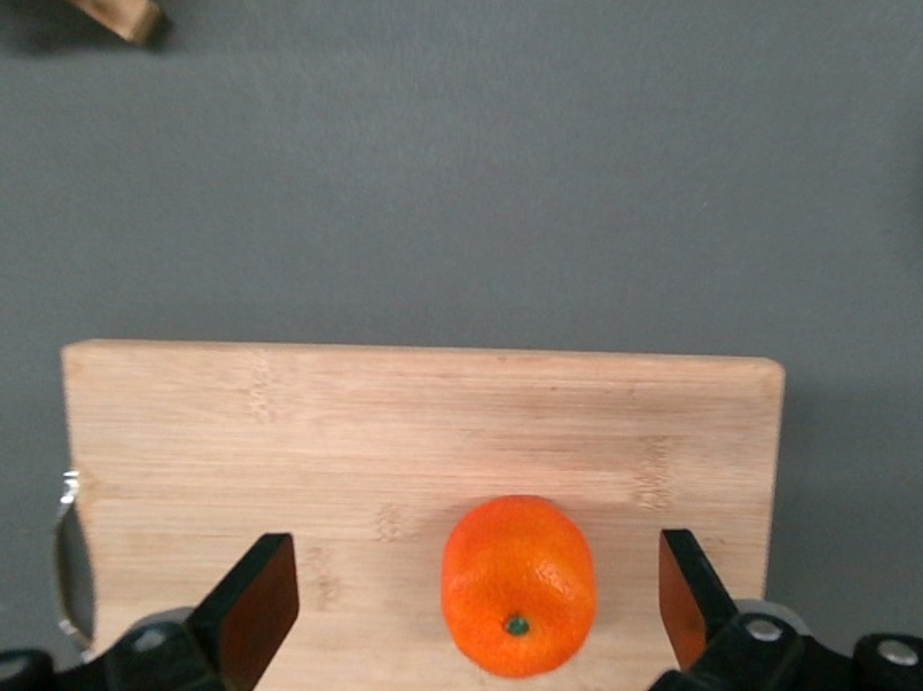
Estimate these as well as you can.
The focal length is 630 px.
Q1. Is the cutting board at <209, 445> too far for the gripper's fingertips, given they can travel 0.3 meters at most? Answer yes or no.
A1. no

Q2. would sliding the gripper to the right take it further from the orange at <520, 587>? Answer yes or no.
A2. no

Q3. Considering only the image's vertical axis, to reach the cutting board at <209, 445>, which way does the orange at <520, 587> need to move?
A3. up

